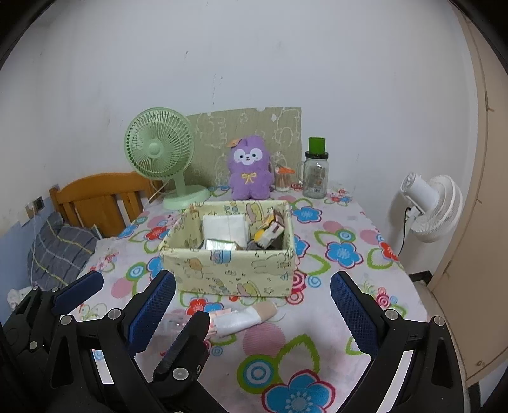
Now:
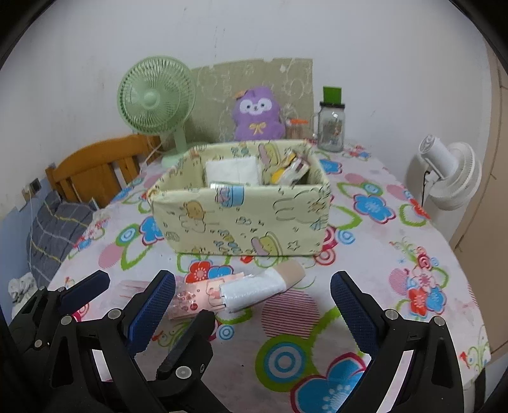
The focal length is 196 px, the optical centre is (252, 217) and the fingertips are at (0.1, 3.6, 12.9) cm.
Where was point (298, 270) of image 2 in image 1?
[271, 309]
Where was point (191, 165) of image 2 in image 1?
[191, 219]
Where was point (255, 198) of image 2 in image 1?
[239, 259]
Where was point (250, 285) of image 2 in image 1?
[235, 318]
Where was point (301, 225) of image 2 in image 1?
[273, 276]
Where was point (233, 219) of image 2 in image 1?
[223, 271]
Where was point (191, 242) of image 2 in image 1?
[192, 284]
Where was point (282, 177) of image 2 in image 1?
[262, 236]
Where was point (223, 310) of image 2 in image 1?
[215, 335]
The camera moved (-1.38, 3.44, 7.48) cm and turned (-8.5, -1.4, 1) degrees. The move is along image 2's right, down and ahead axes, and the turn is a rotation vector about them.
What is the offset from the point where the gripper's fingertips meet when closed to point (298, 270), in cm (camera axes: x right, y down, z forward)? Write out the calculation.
Same point in image 1: (271, 309)
Lens distortion: small
Without the rotation = (271, 309) rotated by (8.5, 1.4, -1) degrees = (276, 275)
Disparity in x = 276 - 298 = -22 px
Pixels from centre = 276 - 252 = 24 px
Depth = (focal length · move right - pixels from centre · move ahead) / disparity = (196 · (-1.38) - 24 · 7.48) / (-22) = (-270.48 - 179.52) / (-22) = -450 / (-22) = 20.5 cm
Right of the camera ≈ 5.1 cm
Down from the camera ≈ 5.8 cm
Offset = (right, down, depth) - fingertips = (5.1, 5.8, 20.5) - (0.1, 3.6, 12.9) = (5.0, 2.2, 7.6) cm
Between the fingers? no
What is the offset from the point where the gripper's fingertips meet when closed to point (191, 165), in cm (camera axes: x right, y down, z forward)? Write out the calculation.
Same point in image 1: (191, 219)
Lens distortion: too large to triangulate
Depth ≈ 29.9 cm
Right of the camera ≈ -9.8 cm
Down from the camera ≈ -8.4 cm
Offset = (right, down, depth) - fingertips = (-9.8, -8.4, 29.9) - (0.1, 3.6, 12.9) = (-9.9, -12.0, 17.0) cm
Between the fingers? no
